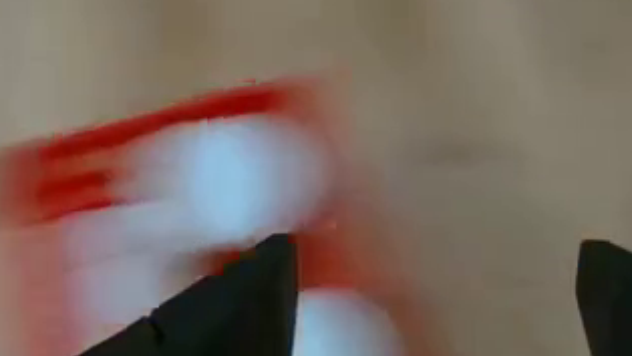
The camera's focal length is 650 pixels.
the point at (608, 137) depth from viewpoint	29.3 centimetres
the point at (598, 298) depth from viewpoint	9.4 centimetres
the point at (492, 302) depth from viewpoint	27.3 centimetres
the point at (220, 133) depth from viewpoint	22.7 centimetres
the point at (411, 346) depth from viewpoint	26.9 centimetres
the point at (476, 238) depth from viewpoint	28.2 centimetres
